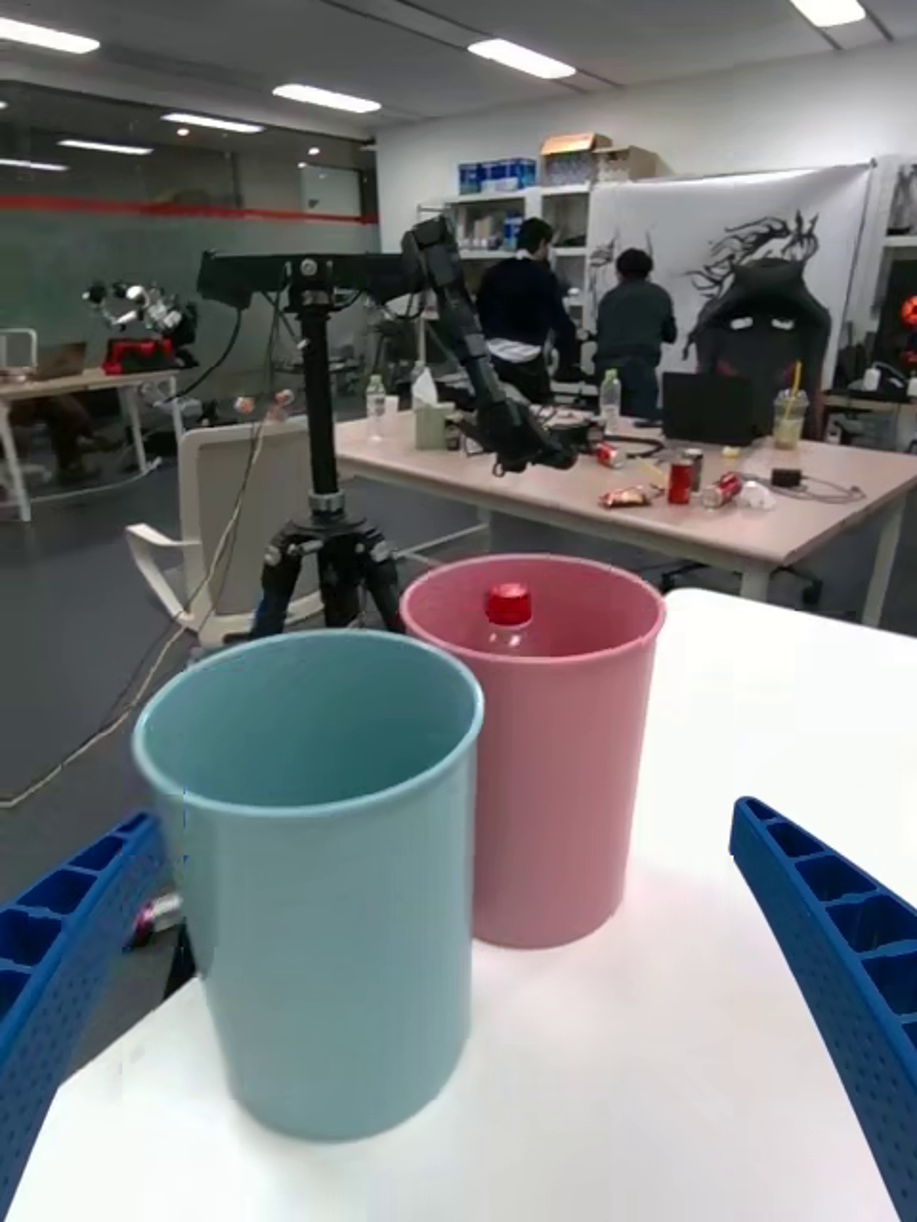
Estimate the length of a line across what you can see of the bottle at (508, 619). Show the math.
Real span ≈ 2.9 cm
Opposite edges: (488, 619), (530, 619)
Apparent span = 530 - 488 = 42 px
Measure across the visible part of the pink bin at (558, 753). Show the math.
Real span ≈ 25.9 cm
Opposite edges: (521, 556), (604, 921)
Apparent span = √((604 - 521)² + (921 - 556)²) = 374 px
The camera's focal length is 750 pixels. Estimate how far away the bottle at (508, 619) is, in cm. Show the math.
Distance = focal length × real span / apparent span = 750 × 2.9 / 42 = 51.8 cm
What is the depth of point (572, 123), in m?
6.683
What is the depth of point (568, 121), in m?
6.699
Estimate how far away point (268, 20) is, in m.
5.086
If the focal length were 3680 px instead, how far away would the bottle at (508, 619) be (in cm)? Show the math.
Distance = focal length × real span / apparent span = 3680 × 2.9 / 42 = 254.1 cm
